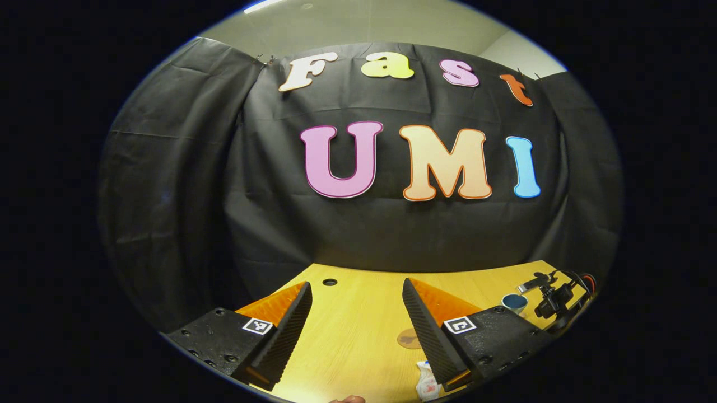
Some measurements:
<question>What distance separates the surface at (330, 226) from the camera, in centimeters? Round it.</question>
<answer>65 cm</answer>
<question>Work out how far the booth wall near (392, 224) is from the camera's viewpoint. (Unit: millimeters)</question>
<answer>621 mm</answer>
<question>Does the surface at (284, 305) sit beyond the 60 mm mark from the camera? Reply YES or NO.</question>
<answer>YES</answer>
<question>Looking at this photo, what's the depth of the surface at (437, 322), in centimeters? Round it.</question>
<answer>7 cm</answer>
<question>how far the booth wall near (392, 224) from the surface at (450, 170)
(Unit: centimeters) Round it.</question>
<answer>30 cm</answer>
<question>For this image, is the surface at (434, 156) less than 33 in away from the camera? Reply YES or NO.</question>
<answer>YES</answer>
